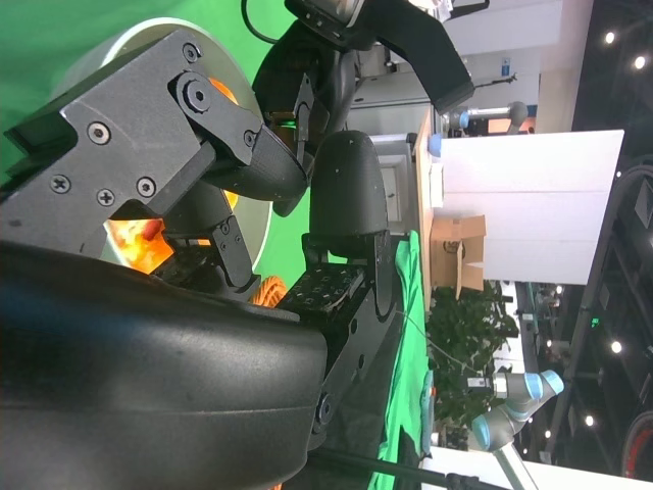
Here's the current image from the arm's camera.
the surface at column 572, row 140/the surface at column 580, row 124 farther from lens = the surface at column 580, row 124
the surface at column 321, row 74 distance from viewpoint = 1.1 feet
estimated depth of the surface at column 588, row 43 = 13.9 feet
